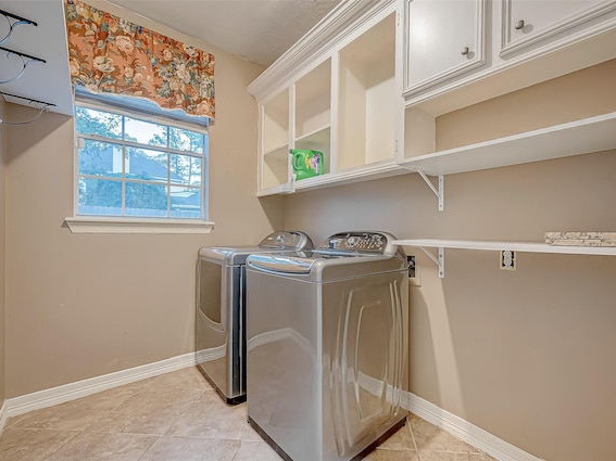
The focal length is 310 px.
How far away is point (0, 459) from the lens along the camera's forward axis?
1.49m

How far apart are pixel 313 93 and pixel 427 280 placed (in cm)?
164

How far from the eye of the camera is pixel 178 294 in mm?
2420

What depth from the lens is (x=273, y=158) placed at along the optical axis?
2.77 meters

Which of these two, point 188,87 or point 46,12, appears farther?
point 188,87

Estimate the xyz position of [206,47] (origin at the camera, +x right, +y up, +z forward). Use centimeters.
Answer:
(-81, 148, 250)

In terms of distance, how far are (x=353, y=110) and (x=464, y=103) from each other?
0.67 metres

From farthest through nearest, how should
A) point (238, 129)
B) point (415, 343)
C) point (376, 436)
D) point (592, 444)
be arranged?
point (238, 129) → point (415, 343) → point (376, 436) → point (592, 444)

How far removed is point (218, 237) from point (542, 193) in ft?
7.28

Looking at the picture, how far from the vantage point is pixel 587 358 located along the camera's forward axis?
1.17 meters

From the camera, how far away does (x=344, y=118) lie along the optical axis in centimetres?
191

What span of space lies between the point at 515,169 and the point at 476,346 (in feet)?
2.93

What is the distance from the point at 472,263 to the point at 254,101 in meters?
2.25

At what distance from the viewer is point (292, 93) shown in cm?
228

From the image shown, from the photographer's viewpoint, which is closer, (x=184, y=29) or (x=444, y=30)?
(x=444, y=30)

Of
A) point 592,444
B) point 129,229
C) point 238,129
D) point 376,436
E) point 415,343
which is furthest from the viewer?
point 238,129

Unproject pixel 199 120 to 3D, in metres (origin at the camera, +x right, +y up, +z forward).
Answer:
(-0.87, 0.88, 2.50)

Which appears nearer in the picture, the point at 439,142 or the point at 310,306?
the point at 310,306

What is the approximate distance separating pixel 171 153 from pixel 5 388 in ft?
5.82

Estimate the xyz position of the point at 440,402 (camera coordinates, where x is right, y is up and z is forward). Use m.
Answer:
(0.74, -0.97, 1.68)

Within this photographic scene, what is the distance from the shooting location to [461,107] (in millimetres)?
1550

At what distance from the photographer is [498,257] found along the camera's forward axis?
57.3 inches

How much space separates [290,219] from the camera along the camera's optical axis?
2.92 m
